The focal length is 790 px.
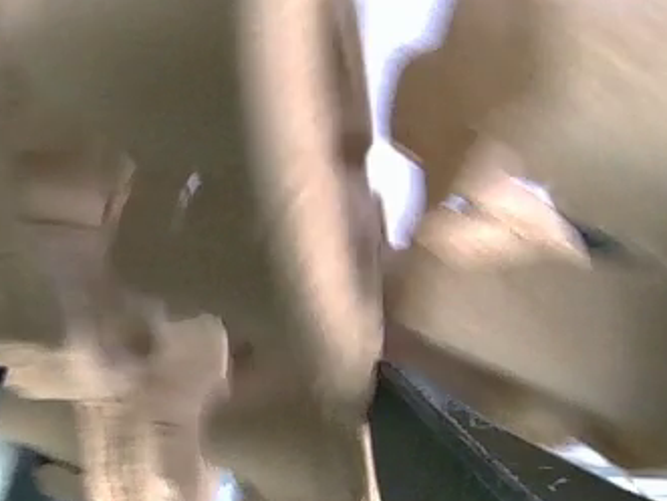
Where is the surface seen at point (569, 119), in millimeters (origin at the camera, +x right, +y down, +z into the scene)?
(26, -14, 92)

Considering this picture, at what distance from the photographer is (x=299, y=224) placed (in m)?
0.108

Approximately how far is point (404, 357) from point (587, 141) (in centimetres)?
5.2

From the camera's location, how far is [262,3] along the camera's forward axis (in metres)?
0.091

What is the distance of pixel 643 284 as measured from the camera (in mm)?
104

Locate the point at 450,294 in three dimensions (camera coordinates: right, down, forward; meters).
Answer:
(0.016, 0.006, 0.118)

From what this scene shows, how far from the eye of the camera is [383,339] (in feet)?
0.428

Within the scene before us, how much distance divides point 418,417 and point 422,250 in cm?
2.4

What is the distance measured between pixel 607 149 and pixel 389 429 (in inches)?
2.38

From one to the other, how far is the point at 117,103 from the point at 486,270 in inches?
2.20

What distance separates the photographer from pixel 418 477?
11.5cm

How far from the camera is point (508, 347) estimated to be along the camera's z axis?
0.390 ft

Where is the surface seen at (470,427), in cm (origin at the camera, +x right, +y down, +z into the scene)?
(1.8, 2.4, 10.9)

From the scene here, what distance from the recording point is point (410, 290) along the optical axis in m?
0.120

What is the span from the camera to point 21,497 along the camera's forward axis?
242 mm

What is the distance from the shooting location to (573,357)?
0.117 meters
